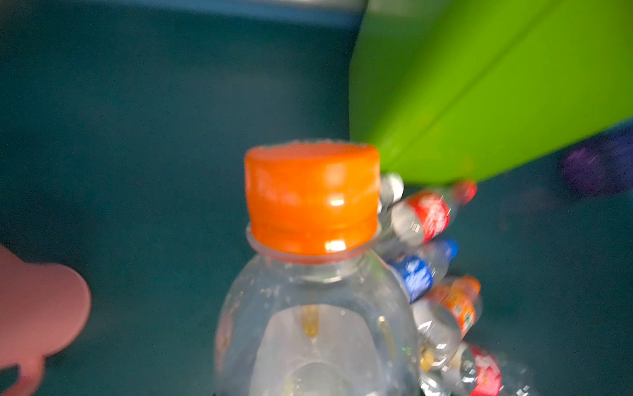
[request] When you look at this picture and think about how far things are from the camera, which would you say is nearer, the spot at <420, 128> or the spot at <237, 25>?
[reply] The spot at <420, 128>.
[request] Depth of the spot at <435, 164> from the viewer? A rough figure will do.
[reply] 309 millimetres.
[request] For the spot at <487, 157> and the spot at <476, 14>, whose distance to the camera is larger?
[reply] The spot at <487, 157>.
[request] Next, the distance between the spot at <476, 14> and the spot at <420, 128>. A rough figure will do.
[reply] 104 millimetres.
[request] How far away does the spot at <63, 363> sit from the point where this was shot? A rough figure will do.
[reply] 243 millimetres.
